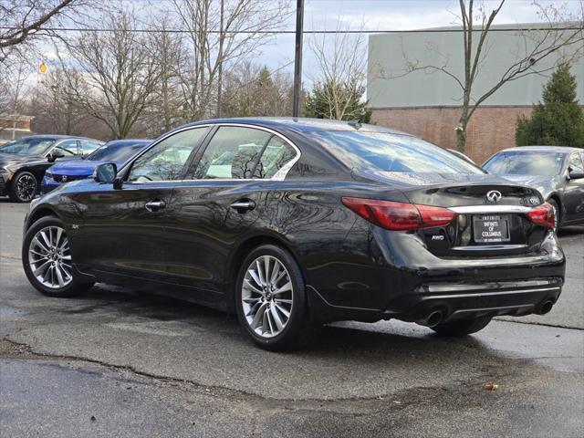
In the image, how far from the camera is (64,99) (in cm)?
3706

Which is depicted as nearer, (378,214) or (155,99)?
(378,214)

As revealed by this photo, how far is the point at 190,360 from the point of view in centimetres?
506

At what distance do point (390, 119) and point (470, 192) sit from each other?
4528cm

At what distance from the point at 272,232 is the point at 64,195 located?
267 cm

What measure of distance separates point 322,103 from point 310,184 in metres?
37.5

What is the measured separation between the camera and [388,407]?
429 cm

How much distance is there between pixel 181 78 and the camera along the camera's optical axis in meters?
31.0

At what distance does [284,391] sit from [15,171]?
16589 mm

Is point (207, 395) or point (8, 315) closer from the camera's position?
point (207, 395)

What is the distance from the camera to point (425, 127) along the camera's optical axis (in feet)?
156

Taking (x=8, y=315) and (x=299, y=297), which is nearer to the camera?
(x=299, y=297)

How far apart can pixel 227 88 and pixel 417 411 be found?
29384 millimetres

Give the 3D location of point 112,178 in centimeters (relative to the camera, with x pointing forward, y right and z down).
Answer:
(672, -152, -35)

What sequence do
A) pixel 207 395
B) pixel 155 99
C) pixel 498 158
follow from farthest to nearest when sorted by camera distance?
pixel 155 99 → pixel 498 158 → pixel 207 395

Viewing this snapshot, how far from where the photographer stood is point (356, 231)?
487cm

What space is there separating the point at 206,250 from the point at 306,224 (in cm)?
98

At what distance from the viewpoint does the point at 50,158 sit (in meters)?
19.0

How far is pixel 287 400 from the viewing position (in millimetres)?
4332

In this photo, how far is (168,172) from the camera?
6332mm

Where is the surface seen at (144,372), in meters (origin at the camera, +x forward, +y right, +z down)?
(4.76, -0.89, 0.93)

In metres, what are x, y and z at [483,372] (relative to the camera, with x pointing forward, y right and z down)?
(5.11, 1.24, 0.99)

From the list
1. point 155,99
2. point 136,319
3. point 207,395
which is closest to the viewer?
point 207,395
